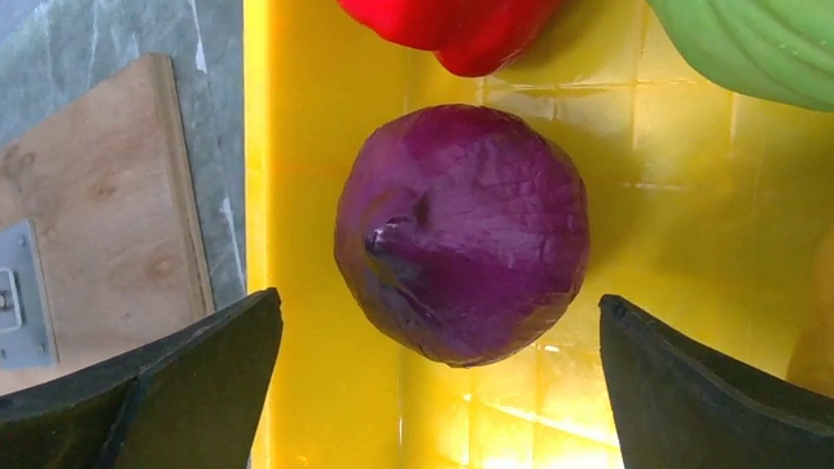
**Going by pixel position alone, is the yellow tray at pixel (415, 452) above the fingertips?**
no

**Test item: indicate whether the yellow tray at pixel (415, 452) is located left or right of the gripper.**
left

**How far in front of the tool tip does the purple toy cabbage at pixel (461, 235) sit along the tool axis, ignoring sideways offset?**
around 6 mm

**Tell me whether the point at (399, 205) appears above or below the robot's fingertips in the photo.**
above

